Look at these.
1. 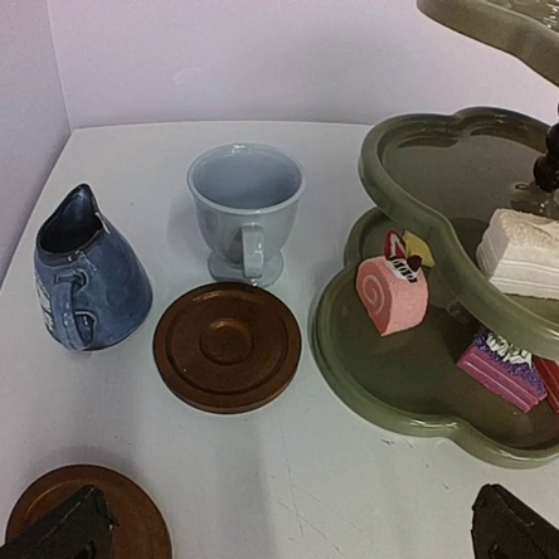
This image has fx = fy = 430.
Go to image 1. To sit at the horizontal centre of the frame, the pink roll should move left.
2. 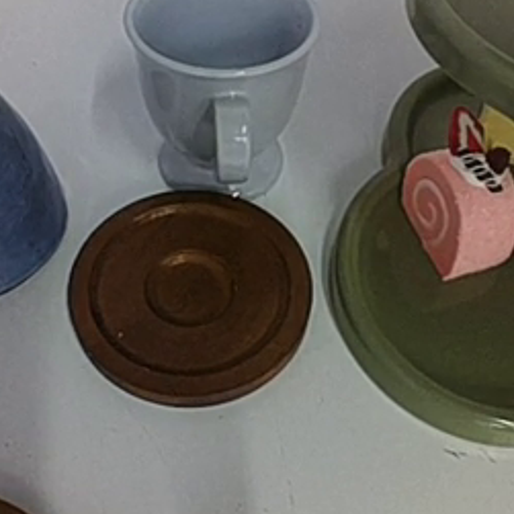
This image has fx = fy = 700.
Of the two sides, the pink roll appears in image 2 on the right.
